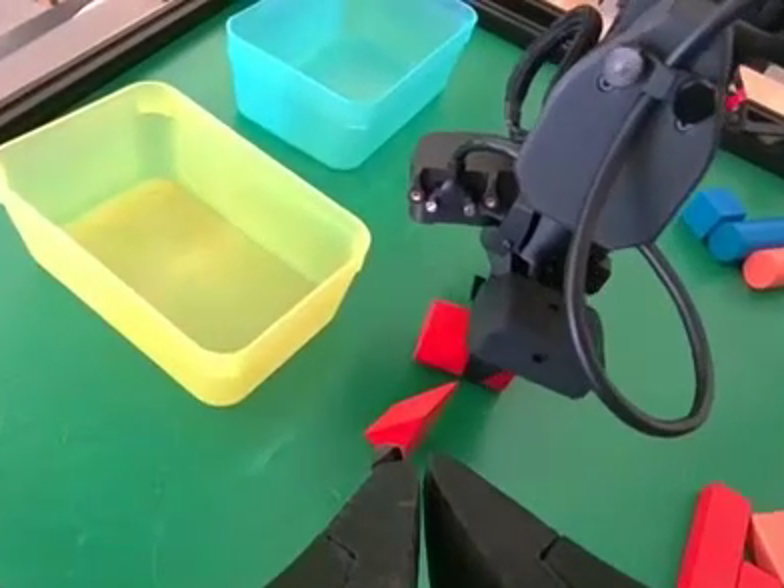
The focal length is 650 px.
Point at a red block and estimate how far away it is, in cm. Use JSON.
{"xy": [721, 527], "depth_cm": 36.2}
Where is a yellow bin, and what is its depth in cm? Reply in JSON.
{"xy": [179, 229], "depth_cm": 42.2}
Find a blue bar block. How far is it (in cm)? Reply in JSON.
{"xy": [715, 209], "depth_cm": 50.5}
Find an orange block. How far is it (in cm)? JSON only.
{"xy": [783, 549], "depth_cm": 35.6}
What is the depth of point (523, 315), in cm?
27.5
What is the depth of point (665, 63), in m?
0.20
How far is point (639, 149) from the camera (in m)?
0.22
